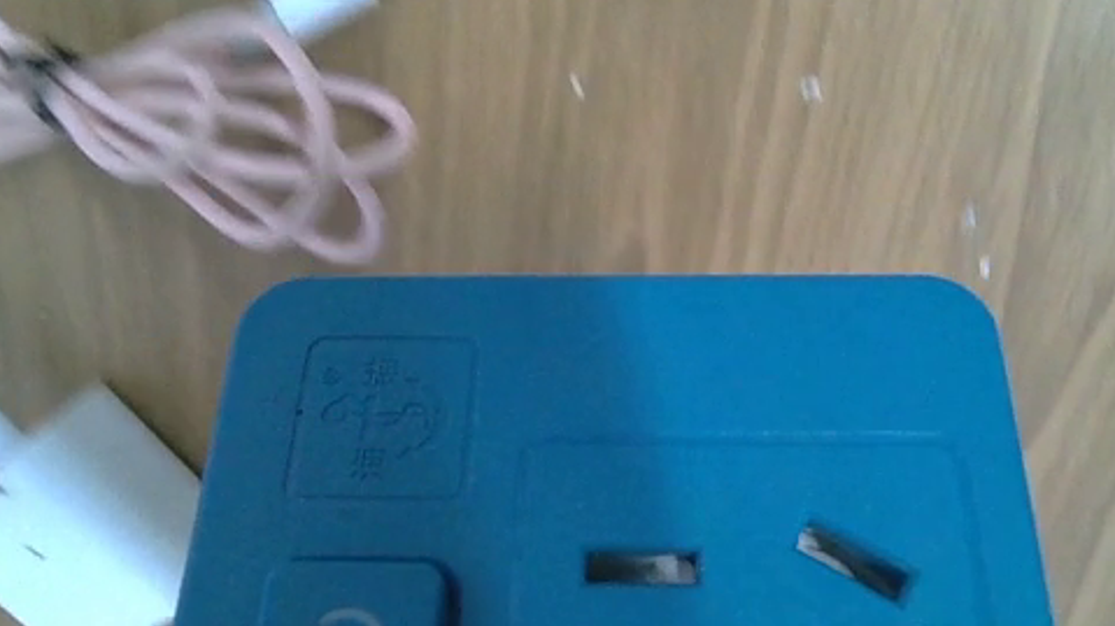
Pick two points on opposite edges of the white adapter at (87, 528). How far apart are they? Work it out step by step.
Real size: about 4.2 cm
Edge pixels: (8, 608), (166, 450)
Size in pixels = sqrt((166 - 8)^2 + (608 - 450)^2) = 223 px
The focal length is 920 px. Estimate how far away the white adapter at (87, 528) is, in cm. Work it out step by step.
Distance = focal length * real size / size in pixels = 920 * 4.2 / 223 = 17.3 cm
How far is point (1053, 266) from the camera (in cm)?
14.7
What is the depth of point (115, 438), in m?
0.170
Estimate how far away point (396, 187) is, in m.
0.155
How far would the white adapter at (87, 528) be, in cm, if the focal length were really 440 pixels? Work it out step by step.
Distance = focal length * real size / size in pixels = 440 * 4.2 / 223 = 8.3 cm
